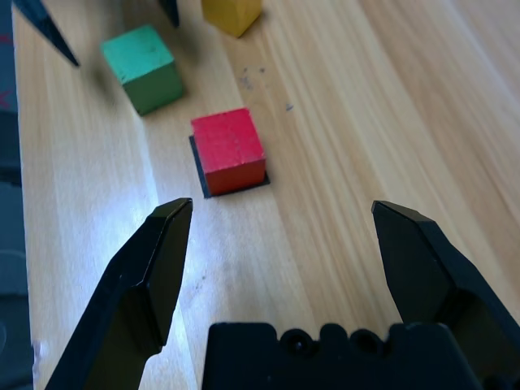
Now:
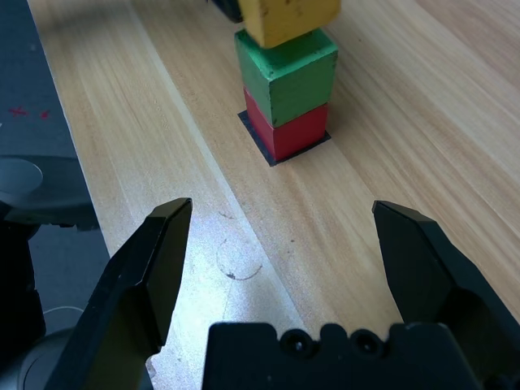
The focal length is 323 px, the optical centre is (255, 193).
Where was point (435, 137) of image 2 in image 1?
[365, 207]
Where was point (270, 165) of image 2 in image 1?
[205, 197]
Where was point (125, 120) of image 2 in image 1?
[77, 114]
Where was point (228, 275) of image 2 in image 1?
hidden
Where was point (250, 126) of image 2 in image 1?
[196, 153]
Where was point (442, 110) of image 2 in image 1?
[380, 181]
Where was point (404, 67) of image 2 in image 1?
[359, 128]
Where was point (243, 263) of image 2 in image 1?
hidden
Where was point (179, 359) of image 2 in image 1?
hidden
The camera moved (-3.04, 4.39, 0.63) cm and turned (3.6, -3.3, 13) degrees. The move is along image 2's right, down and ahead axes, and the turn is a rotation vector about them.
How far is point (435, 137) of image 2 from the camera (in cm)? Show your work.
Same point in image 1: (365, 207)
Lens distortion: small
Without the rotation = (365, 207) rotated by (-3.6, 3.3, -13) degrees = (389, 200)
Parallax in y = 200 - 137 = 63 px
Pixels from centre = 200 - 193 = 7 px
Depth = (focal length * move down - pixels from centre * move ahead) / parallax = (323 * 4.39 - 7 * 0.63) / 63 = (1417.97 - 4.41) / 63 = 1413.56 / 63 = 22.4 cm
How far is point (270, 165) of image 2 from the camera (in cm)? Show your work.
Same point in image 1: (205, 197)
Lens distortion: small
Without the rotation = (205, 197) rotated by (-3.6, 3.3, -13) degrees = (228, 226)
Parallax in y = 226 - 165 = 61 px
Pixels from centre = 226 - 193 = 33 px
Depth = (focal length * move down - pixels from centre * move ahead) / parallax = (323 * 4.39 - 33 * 0.63) / 61 = (1417.97 - 20.79) / 61 = 1397.18 / 61 = 22.9 cm
